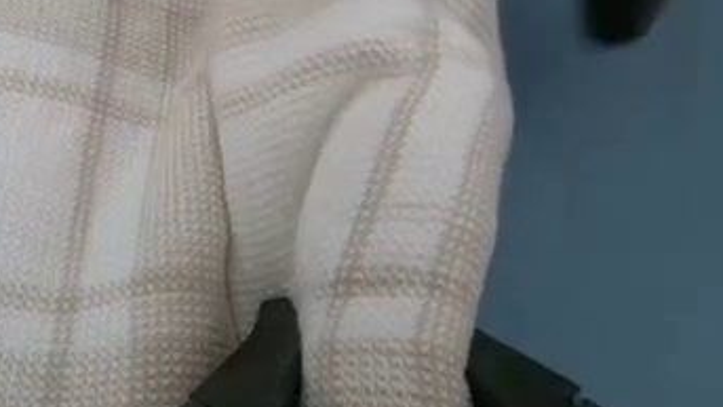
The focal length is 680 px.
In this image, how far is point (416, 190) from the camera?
0.096m

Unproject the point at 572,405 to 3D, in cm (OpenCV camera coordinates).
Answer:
(2.2, 2.2, 7.4)

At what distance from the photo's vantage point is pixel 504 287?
5.70 inches

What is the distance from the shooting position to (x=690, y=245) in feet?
0.577

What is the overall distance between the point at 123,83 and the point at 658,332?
129mm

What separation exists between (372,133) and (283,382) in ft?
0.144

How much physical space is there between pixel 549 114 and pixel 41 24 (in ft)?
0.403

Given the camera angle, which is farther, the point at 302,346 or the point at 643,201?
the point at 643,201

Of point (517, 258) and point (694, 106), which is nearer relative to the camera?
point (517, 258)

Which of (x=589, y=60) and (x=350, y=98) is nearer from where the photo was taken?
(x=350, y=98)

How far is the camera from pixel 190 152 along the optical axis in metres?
0.128

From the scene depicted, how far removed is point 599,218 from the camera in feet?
0.548

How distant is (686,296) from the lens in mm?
166

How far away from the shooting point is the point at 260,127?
0.404 feet

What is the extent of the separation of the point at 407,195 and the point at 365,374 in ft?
0.089

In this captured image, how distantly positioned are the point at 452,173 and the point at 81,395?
0.227ft

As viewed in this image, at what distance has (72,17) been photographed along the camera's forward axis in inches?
5.86

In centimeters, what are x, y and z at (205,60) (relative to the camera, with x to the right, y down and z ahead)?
(-3.3, -3.0, 14.3)

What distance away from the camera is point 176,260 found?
11.6 centimetres

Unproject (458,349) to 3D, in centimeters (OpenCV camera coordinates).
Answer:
(1.2, 1.8, 8.6)

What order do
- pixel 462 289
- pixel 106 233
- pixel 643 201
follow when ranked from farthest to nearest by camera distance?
pixel 643 201, pixel 106 233, pixel 462 289

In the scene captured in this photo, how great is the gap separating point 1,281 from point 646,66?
0.180 m

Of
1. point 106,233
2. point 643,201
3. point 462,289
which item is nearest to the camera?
point 462,289
